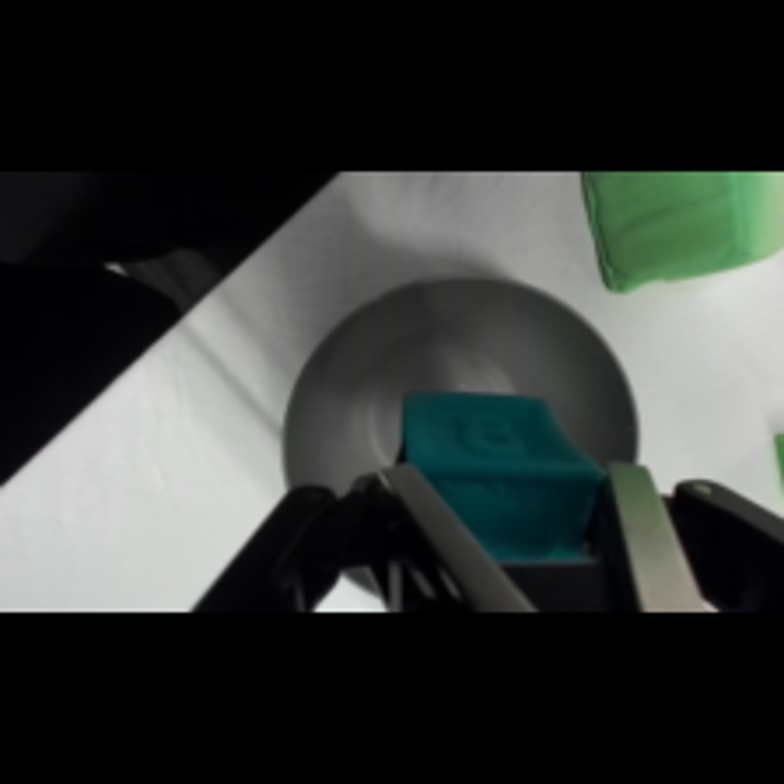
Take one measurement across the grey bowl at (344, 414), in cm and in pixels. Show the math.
Real size: about 15.5 cm
Edges: (295, 397), (618, 363)
Size in pixels = sqrt((618 - 295)^2 + (397 - 363)^2) = 325 px
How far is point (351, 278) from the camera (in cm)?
24.9
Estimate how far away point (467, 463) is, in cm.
11.6
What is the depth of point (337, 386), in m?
0.241
